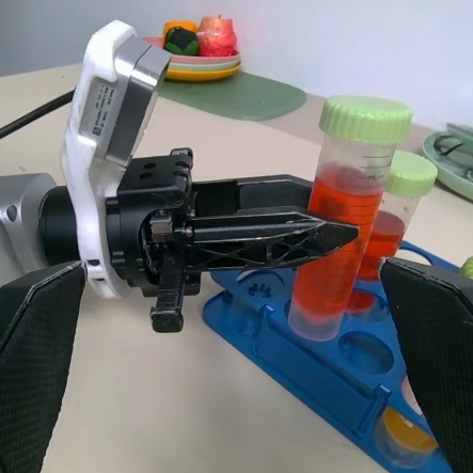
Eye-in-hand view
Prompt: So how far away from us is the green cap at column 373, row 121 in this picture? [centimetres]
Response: 15.4

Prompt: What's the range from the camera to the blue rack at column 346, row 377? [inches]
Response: 8.0

